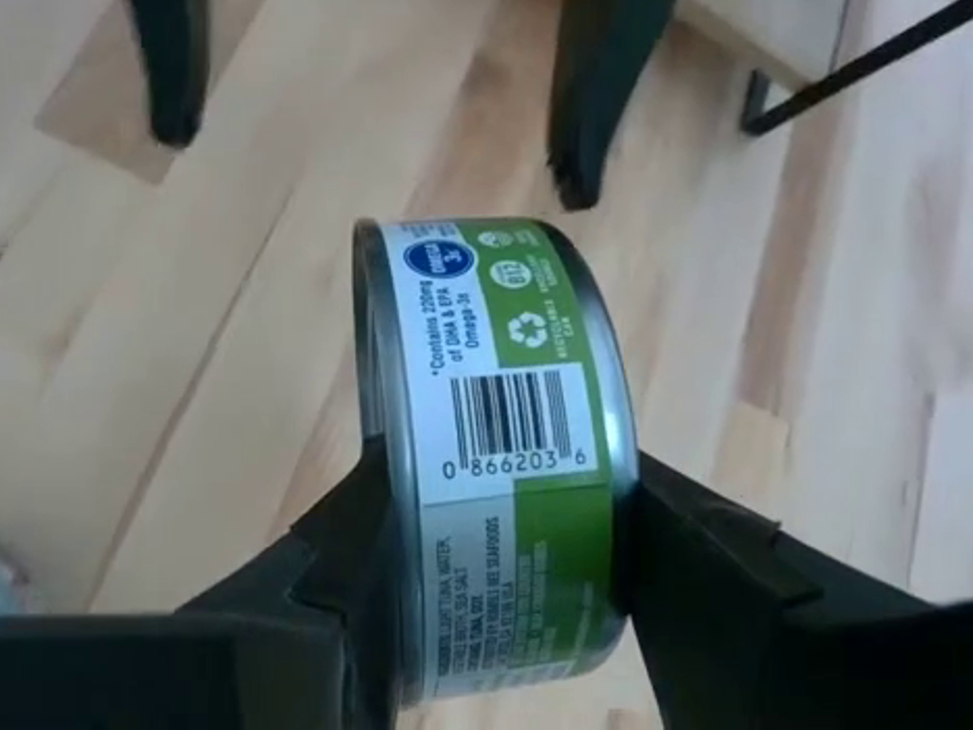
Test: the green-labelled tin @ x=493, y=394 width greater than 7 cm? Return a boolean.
False
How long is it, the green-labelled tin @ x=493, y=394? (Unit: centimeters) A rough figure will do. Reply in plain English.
From one end to the other, the green-labelled tin @ x=493, y=394 is roughly 7 cm.
